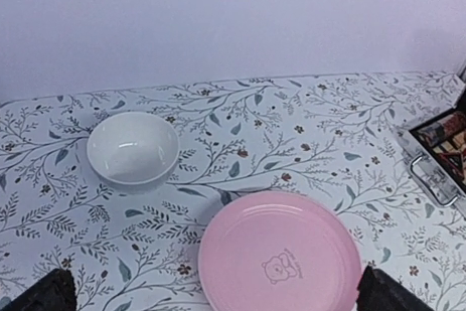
1. Which side of the image centre has room free of the white bowl located at (132, 147), left or right?
right
2. Rotate the picture 90 degrees clockwise: which edge, bottom or top, is the white bowl located at (132, 147) now closer to?
top
3. Moving sideways at a steady speed, the case located at (458, 162) would exit the picture slowest by heading which way, left or right?
left
